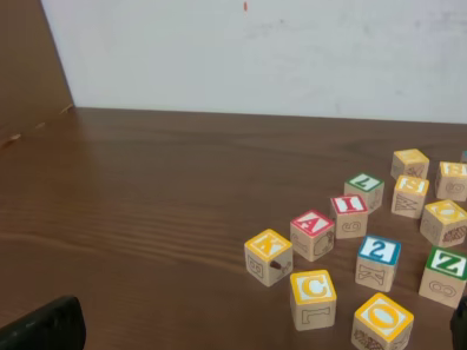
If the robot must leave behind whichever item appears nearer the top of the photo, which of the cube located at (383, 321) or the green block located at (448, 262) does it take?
the cube

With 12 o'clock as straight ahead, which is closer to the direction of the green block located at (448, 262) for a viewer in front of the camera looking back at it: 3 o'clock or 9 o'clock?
9 o'clock

